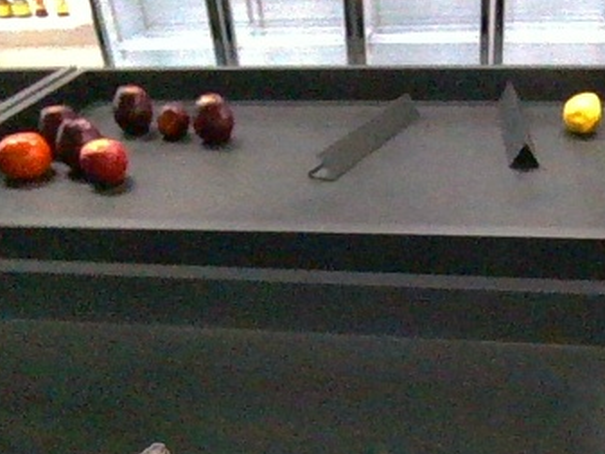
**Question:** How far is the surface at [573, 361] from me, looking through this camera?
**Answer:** Somewhere near 736 millimeters.

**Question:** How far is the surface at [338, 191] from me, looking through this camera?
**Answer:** Somewhere near 1182 millimeters.

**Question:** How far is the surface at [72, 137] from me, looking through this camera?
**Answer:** Somewhere near 1349 millimeters.

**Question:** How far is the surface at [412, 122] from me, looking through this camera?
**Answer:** Somewhere near 1461 millimeters.

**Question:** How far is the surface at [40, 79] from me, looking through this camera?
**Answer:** Somewhere near 1770 millimeters.

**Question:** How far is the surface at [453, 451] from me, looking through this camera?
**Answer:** Somewhere near 638 millimeters.

